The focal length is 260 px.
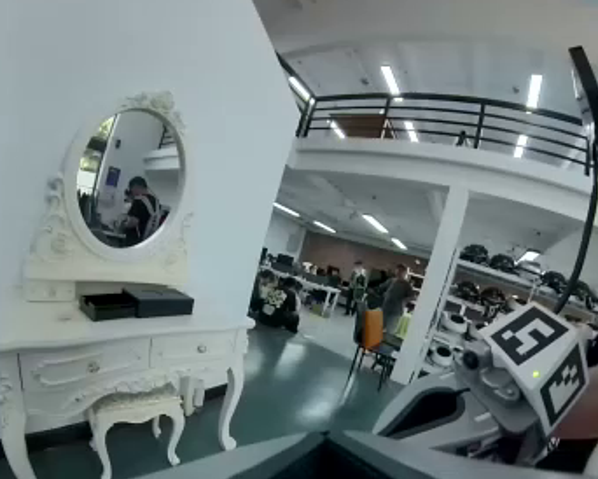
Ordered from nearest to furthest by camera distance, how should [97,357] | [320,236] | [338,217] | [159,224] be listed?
[97,357]
[159,224]
[338,217]
[320,236]

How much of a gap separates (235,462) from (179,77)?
1.449 metres

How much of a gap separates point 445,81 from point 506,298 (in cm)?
441.5

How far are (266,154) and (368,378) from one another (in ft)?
8.699

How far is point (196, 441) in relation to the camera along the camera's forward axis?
1155 millimetres

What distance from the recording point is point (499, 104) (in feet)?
9.014

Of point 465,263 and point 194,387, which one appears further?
point 465,263

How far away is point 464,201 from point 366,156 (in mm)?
1289

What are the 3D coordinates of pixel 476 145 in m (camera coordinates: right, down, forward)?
(1.997, -1.179, 2.733)

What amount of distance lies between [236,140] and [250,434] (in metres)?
1.796

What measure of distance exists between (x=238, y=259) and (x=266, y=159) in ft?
2.142

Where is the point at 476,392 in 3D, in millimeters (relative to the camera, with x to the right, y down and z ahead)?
(145, 116, 161)

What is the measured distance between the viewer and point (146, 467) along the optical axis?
0.866 meters

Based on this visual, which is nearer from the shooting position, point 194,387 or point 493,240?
point 194,387

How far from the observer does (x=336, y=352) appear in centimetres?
345.8

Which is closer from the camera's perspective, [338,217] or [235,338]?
[235,338]

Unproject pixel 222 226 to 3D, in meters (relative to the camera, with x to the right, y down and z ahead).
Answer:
(-0.433, -0.083, 1.515)

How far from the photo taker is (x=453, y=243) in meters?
2.622

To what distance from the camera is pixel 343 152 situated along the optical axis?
3.450m

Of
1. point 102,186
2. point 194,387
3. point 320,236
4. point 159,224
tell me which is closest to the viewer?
point 102,186

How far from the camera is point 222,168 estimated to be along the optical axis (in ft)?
4.736

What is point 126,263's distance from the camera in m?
1.074

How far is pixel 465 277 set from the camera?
2691 mm
